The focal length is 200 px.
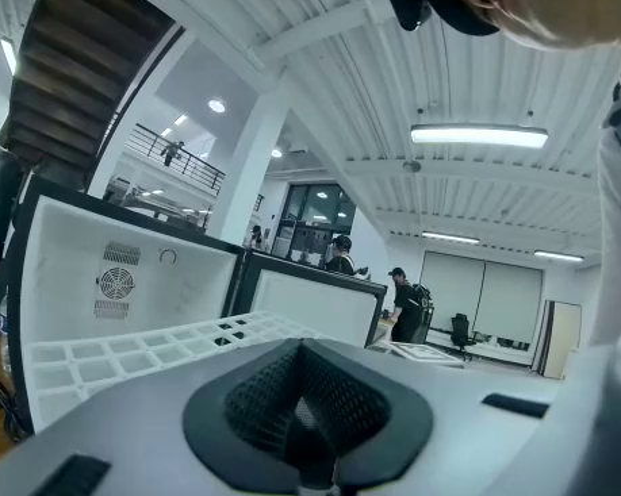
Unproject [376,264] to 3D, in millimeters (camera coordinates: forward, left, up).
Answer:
(4410, -1464, -360)

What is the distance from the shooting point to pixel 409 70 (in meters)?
1.286

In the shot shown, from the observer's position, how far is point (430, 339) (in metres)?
4.525

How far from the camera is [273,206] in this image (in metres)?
4.207

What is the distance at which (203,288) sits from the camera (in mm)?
468

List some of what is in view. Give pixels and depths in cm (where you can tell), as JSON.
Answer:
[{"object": "shelf", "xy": [141, 348]}, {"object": "open fridge", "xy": [115, 280], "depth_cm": 37.6}]

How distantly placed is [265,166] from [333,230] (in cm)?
270.2

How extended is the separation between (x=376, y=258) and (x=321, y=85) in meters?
3.542

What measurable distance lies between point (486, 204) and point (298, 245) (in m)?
3.617

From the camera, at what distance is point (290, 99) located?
1.708 metres

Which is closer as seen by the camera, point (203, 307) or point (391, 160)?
point (203, 307)

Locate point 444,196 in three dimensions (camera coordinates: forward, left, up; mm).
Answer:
(3108, -2290, 864)

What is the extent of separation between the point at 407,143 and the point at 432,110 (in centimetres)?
61.1

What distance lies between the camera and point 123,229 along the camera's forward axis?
245 millimetres

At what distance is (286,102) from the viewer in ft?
5.491

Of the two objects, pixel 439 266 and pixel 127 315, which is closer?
pixel 127 315

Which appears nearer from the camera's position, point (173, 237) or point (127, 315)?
point (173, 237)

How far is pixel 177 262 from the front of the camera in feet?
1.702
